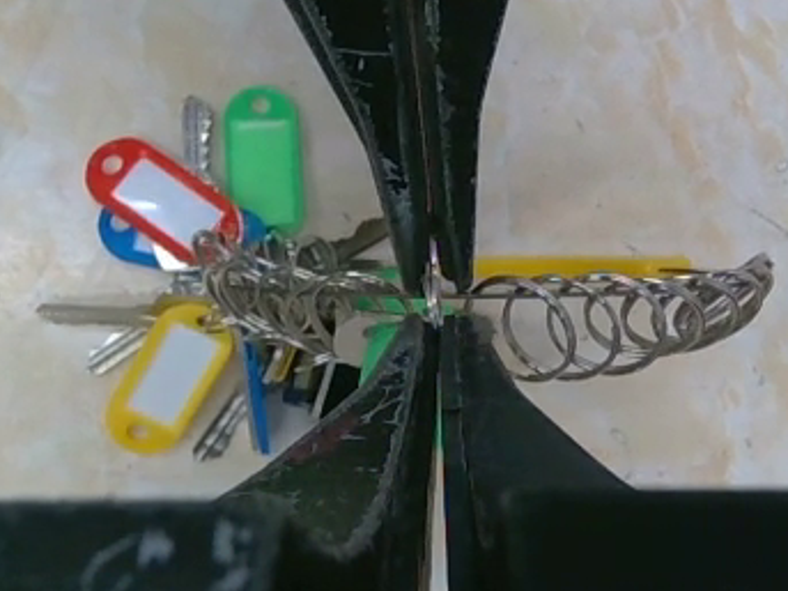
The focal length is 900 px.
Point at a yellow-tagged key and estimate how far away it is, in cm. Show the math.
Pixel: (164, 387)
Edge pixels: (135, 359), (203, 398)
Apparent span = √((203 - 135)² + (398 - 359)²) = 78 px
Actual span ≈ 2.2 cm
Depth = focal length × actual span / apparent span = 900 × 2.2 / 78 = 25.4 cm
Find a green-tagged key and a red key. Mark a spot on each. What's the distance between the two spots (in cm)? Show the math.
Green-tagged key: pixel (263, 123), depth ≈ 26.9 cm
Red key: pixel (134, 180), depth ≈ 25.6 cm
Offset across the image ≈ 3.8 cm
Depth offset = 26.9 - 25.6 = 1.3 cm
Distance = √(offset across the image² + depth offset²) = √(3.8² + 1.3²) = 4.0 cm
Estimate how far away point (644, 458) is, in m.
0.299
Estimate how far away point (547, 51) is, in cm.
30.5
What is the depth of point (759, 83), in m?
0.328
